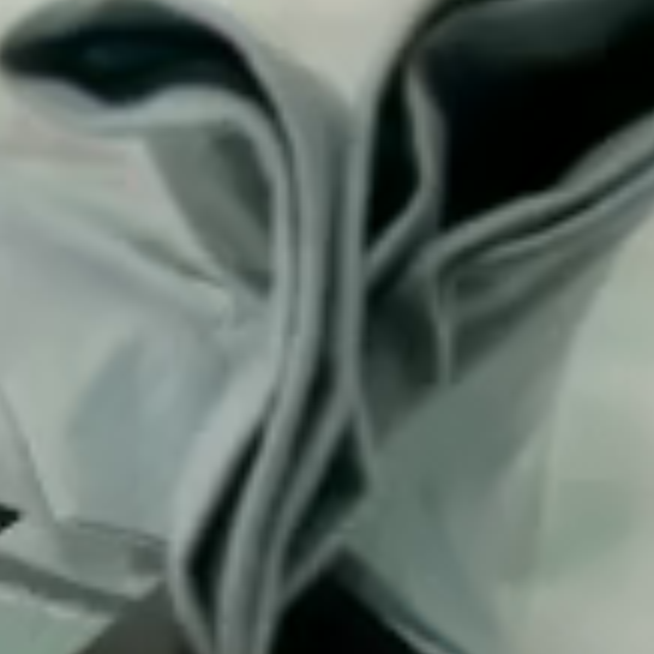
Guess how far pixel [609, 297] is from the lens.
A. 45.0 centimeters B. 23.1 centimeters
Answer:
A
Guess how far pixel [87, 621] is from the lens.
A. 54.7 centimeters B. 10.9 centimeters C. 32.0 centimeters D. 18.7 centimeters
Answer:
A
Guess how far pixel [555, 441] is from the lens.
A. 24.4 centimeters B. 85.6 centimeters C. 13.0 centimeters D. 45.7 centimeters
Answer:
D
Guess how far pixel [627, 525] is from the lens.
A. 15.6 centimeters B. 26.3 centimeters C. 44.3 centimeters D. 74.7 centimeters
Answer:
C
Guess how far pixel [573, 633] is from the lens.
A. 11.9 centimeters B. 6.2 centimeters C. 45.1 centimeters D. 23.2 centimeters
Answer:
C
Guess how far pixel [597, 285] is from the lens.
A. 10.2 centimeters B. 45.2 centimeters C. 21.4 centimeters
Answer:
B
